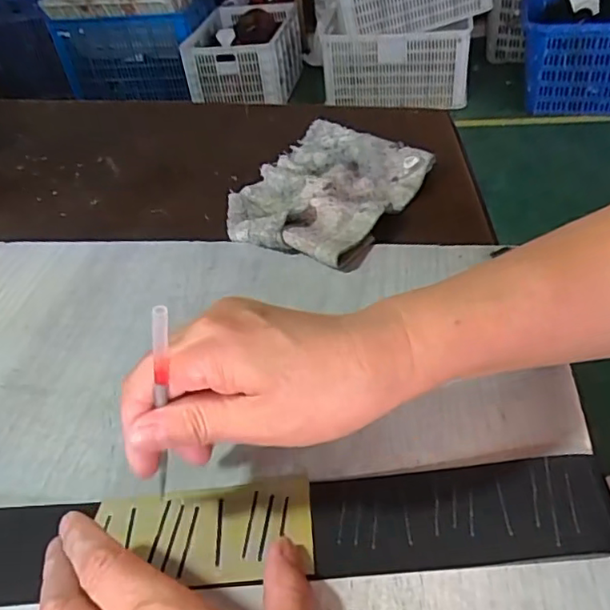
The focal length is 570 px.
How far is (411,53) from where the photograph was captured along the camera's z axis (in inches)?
87.24

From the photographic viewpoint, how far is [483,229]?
1.519 ft

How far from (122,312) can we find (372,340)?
0.775ft

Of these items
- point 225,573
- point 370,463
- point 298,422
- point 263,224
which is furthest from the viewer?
point 263,224

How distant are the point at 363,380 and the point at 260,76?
2292 millimetres

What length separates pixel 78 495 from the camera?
0.31 meters

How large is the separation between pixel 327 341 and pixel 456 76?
2209 mm

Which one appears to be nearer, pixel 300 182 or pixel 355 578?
pixel 355 578

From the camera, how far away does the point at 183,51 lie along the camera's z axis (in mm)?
2226

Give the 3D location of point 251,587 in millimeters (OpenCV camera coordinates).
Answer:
(-25, 130, 264)

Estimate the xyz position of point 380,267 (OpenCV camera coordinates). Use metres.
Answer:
(0.057, -0.028, 0.429)

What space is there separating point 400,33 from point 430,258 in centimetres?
200.9

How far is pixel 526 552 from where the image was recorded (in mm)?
259

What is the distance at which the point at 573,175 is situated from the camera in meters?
1.98

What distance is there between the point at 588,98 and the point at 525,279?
2142 millimetres

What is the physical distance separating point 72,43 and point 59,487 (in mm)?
2445

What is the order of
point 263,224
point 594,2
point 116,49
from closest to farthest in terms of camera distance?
point 263,224 → point 594,2 → point 116,49

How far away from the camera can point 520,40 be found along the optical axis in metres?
2.43

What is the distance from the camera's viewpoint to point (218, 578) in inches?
10.51

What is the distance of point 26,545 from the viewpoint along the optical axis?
0.29 m

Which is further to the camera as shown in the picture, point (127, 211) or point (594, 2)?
point (594, 2)

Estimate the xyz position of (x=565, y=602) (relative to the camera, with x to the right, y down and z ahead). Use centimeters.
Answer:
(11.1, 12.7, 24.4)

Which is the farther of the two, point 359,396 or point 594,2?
point 594,2
